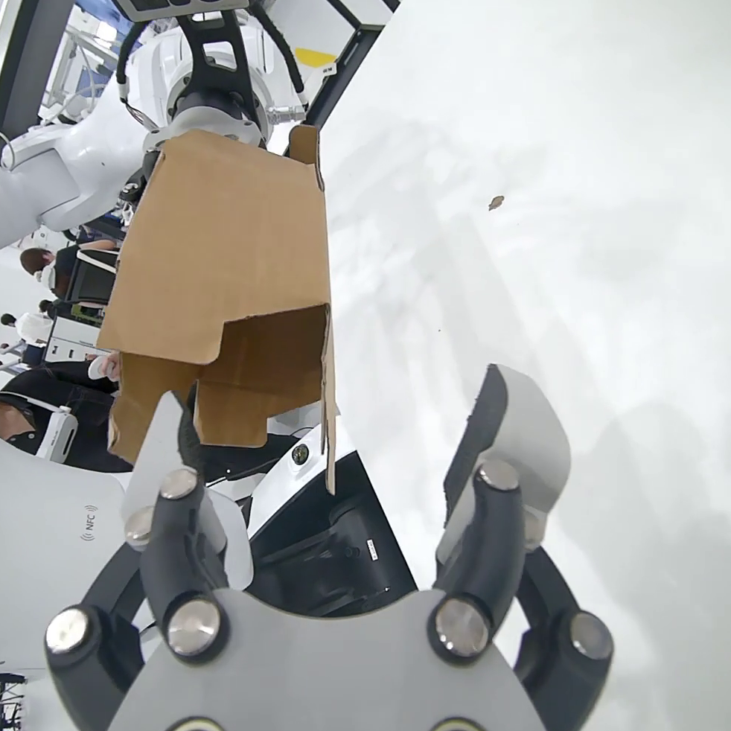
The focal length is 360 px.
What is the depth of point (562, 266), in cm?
25.0
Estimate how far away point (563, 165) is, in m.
0.264
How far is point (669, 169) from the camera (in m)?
0.208
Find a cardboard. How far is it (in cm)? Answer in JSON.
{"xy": [221, 299], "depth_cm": 13.2}
